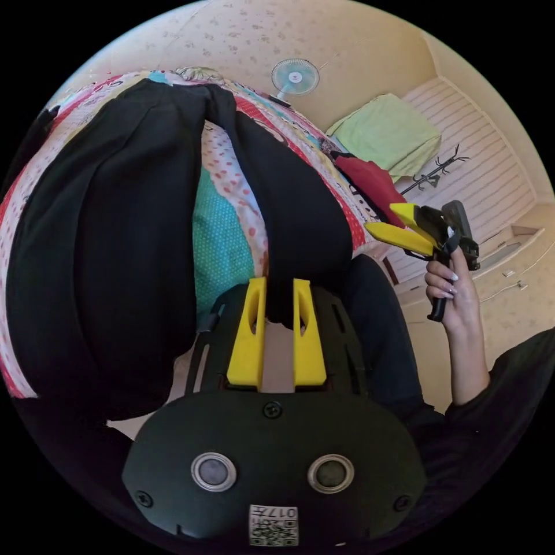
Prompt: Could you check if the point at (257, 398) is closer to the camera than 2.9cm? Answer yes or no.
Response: No.

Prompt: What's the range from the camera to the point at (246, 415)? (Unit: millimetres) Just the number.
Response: 43

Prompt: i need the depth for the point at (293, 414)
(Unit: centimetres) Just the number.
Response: 4.4

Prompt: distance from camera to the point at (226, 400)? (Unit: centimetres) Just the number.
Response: 4.7

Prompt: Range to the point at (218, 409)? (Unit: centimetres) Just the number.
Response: 4.4

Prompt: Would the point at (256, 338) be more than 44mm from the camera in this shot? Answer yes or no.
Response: Yes.

